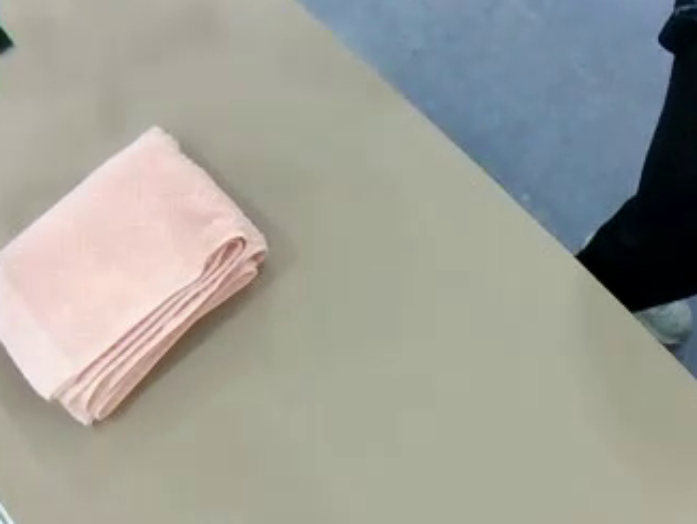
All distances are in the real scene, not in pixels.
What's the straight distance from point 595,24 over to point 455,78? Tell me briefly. 43.8 cm
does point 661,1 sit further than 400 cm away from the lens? No
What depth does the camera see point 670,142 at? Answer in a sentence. That's 91.1 cm.
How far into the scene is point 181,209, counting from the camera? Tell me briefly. Roughly 73.7 cm.
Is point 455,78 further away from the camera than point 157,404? Yes
